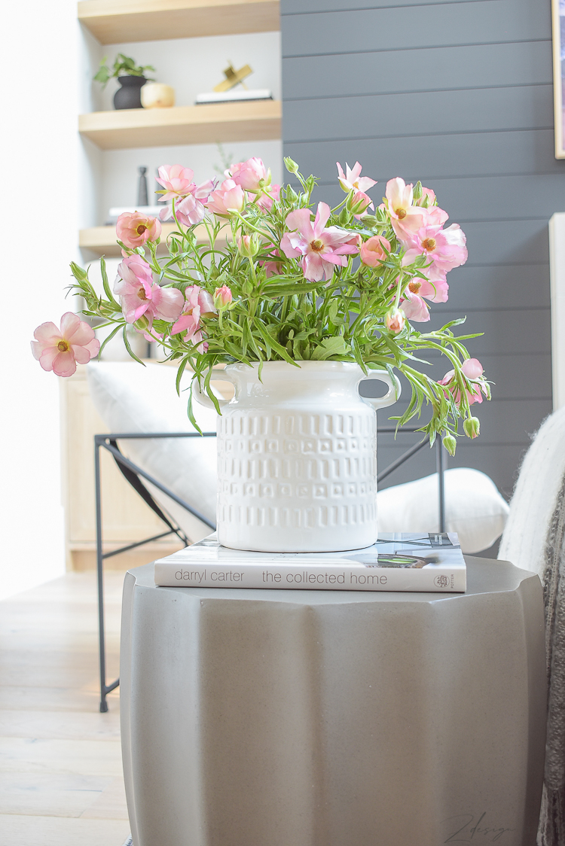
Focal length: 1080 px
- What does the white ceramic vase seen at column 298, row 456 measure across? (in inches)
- I'd estimate 6.0 inches.
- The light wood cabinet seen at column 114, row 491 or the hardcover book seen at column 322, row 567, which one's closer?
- The hardcover book is closer.
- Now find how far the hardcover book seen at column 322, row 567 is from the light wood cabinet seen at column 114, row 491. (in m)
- About 2.160 metres apart.
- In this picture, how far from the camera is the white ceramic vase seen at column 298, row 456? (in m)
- Around 1.034 metres.
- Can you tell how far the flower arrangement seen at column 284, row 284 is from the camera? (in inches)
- About 39.5 inches.
